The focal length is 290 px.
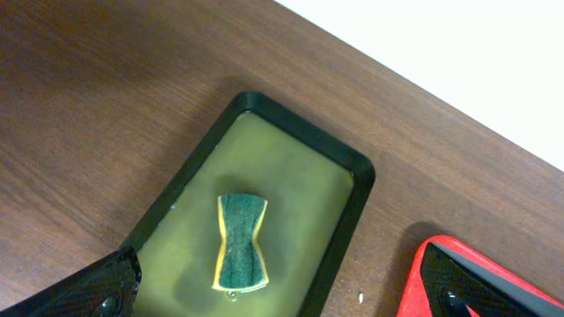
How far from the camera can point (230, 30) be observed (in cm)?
42.2

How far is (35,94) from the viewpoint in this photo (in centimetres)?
32.3

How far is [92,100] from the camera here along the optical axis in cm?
33.5

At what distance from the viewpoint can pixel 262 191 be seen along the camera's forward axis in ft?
1.109

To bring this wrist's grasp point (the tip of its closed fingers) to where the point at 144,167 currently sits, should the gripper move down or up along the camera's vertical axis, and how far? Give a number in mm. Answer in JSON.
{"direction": "up", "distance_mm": 24}

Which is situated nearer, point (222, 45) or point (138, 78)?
point (138, 78)

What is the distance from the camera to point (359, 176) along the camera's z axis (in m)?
0.359

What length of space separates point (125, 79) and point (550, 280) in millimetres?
622

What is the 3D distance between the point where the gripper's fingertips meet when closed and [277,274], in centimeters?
23.1

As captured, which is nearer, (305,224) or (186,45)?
(305,224)

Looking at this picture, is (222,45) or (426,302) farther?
(222,45)

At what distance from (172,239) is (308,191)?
0.534 feet

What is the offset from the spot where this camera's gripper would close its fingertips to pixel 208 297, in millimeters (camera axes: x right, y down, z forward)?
(-73, 104, 189)

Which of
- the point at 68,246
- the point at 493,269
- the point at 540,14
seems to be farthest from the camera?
the point at 493,269

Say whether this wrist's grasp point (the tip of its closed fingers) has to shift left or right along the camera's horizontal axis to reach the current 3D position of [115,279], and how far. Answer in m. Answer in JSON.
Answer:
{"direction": "left", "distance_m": 0.048}

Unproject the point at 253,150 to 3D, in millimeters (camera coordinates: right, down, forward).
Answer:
(-36, -12, 356)

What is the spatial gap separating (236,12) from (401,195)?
14.27 inches

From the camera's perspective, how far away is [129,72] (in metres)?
0.360

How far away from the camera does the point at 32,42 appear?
345 millimetres

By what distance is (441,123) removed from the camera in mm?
449

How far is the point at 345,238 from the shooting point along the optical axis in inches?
12.14

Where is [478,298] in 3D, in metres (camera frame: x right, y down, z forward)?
(0.048, 0.034, 0.069)

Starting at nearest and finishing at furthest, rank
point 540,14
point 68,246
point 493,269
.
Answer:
point 68,246
point 540,14
point 493,269

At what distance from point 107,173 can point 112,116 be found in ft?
0.231

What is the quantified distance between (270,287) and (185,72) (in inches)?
11.29

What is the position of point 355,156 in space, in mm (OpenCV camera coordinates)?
(88, -4, 347)

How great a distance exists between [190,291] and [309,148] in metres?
0.214
